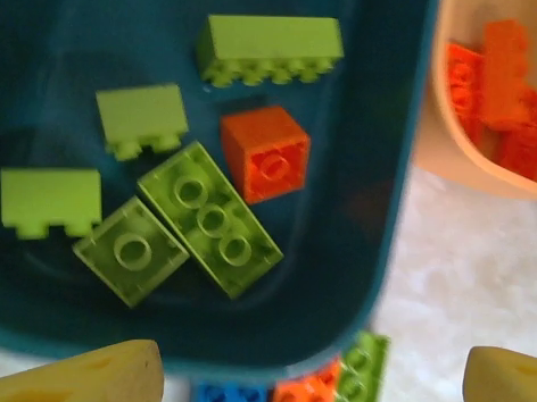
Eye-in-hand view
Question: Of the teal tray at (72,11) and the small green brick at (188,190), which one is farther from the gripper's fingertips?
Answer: teal tray

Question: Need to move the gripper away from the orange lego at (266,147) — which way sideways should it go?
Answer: right

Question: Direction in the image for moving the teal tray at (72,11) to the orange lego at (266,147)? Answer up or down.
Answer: down

